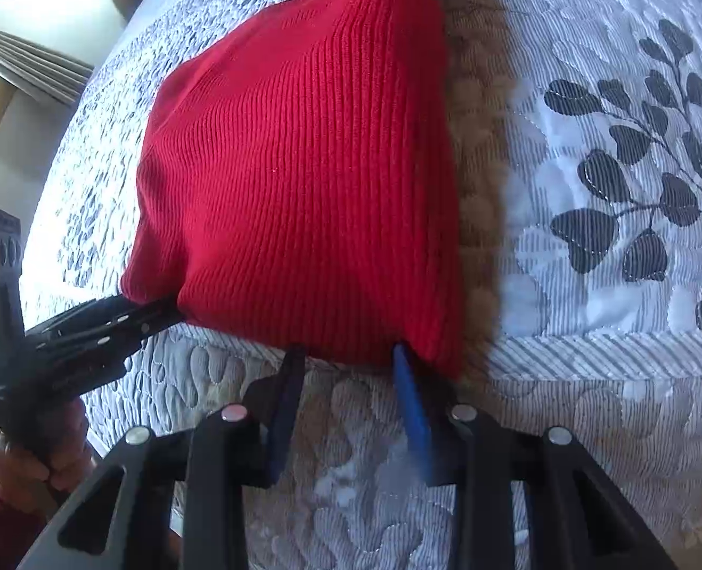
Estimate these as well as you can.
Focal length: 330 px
Query: Estimate the depth separation of the spot at column 228, row 246 relative to the spot at column 614, row 134. In metres, please.
Result: about 0.050 meters
Query: Measure how much further back the spot at column 204, row 355 is relative to the spot at column 304, row 538. In metres, please.
Result: about 0.056 meters
Query: What's the camera's distance to the spot at column 376, row 58, in metres?
Result: about 0.095 meters
